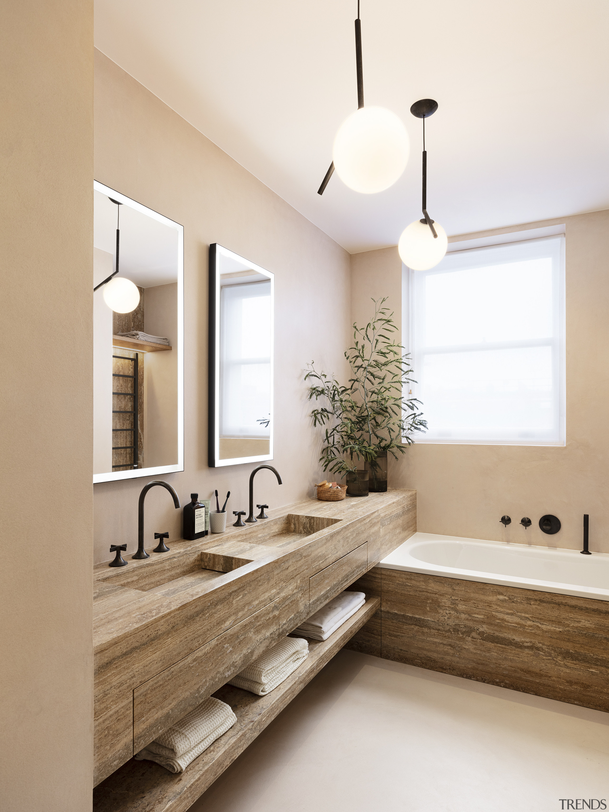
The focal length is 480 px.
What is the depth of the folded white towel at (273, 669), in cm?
183.8
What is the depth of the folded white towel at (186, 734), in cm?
142.2
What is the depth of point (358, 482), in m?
3.279
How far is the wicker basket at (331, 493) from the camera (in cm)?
303.7
